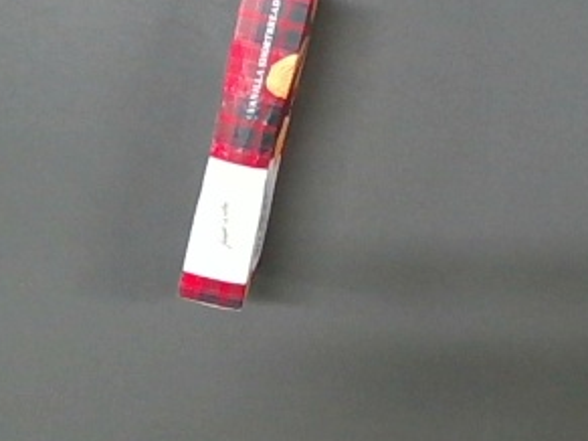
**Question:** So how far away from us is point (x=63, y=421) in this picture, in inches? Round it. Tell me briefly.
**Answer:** The camera is 23 inches from point (x=63, y=421).

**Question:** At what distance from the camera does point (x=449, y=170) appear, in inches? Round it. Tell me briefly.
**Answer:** Looks like 22 inches.

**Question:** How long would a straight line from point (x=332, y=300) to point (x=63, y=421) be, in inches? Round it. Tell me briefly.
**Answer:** Looks like 9 inches.

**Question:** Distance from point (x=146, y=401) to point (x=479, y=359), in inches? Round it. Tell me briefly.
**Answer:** ~10 inches

